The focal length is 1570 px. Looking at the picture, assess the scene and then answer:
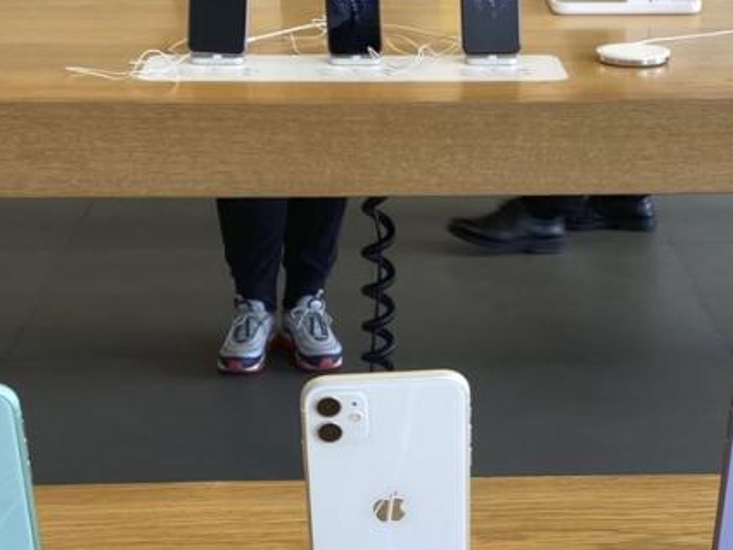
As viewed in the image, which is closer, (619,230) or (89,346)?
(89,346)

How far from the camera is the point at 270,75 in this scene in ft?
6.00

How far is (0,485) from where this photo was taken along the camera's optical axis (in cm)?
89

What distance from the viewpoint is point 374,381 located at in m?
0.87

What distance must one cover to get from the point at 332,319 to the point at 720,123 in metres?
1.34

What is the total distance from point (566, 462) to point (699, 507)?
1.31 meters

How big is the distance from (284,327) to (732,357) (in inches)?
31.8

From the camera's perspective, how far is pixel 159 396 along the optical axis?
104 inches

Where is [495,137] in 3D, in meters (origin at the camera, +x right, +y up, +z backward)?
(0.14, 0.15, -1.72)

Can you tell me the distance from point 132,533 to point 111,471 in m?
1.36

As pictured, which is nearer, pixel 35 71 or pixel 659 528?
pixel 659 528

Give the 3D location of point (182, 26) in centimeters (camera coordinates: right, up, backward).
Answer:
(-25, 33, -211)

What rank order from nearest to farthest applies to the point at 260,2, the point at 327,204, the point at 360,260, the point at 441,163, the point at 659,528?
the point at 659,528, the point at 441,163, the point at 260,2, the point at 327,204, the point at 360,260

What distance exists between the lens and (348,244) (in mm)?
3448

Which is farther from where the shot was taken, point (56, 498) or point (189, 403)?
point (189, 403)

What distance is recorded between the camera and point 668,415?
2.56 metres

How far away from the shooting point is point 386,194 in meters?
1.75

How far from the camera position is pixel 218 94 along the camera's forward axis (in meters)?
1.75

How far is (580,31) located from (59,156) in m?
0.74

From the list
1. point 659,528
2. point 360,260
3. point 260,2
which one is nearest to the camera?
point 659,528

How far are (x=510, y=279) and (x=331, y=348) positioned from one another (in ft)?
2.04

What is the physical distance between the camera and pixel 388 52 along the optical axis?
1944 mm

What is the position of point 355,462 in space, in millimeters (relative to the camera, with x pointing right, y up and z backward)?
(-6, -105, -885)
